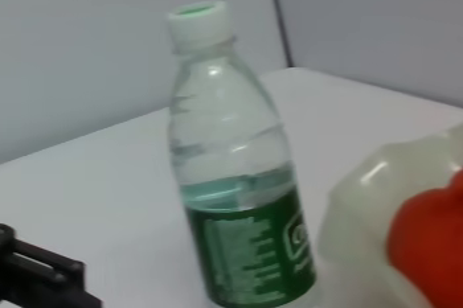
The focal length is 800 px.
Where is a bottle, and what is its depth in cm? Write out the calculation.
Position in the image: (238, 185)
Endpoints: (180, 194), (292, 164)
Apparent size = √((292 − 180)² + (194 − 164)²) = 116 px
Physical size ≈ 5.7 cm
Distance = focal length × physical size ÷ apparent size = 800 × 5.7 ÷ 116 = 39.3 cm
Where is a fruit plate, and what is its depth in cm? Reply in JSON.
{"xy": [371, 238], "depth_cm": 42.3}
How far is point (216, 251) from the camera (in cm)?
39.3
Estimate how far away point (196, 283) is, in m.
0.494
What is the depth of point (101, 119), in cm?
84.7
